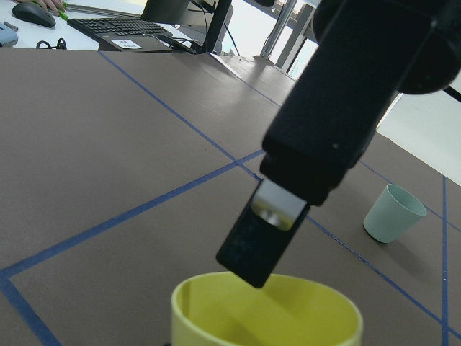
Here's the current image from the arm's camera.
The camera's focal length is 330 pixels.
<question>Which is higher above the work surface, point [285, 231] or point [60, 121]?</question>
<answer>point [285, 231]</answer>
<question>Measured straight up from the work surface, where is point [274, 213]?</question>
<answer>~0.213 m</answer>
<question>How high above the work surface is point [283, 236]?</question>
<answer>~0.206 m</answer>
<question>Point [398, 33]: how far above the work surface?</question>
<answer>~0.289 m</answer>
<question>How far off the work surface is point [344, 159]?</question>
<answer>~0.250 m</answer>
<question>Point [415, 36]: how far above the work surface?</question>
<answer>~0.290 m</answer>
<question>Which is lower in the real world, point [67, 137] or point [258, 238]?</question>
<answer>point [67, 137]</answer>
